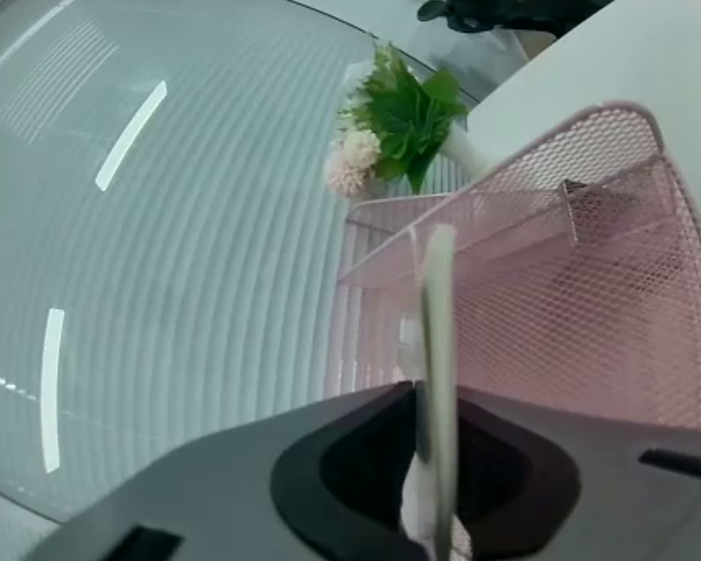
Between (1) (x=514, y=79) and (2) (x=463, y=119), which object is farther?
(2) (x=463, y=119)

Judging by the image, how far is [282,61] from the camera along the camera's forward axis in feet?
1.331

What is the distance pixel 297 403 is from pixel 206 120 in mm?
435

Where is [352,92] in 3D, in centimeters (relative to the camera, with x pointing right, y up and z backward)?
(-0.9, 25.0, -28.7)

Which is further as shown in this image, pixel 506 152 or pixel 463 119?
pixel 463 119

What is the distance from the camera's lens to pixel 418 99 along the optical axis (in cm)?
25.0

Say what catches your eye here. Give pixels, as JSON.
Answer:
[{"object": "pink mesh", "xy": [598, 292]}, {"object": "notebook", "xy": [436, 316]}]

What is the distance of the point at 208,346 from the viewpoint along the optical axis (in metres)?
0.299

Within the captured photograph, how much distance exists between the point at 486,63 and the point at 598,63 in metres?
0.871

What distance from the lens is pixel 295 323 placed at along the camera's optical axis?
0.339 m

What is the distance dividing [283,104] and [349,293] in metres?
0.353

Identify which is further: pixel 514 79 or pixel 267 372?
pixel 514 79

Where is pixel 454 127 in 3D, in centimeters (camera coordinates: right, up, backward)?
(13.6, 21.6, -28.8)

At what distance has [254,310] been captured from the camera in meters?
0.325

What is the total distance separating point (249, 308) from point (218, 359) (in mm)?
74

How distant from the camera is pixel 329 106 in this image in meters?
0.424

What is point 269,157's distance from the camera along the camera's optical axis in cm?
36.7

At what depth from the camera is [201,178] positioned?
0.328 meters
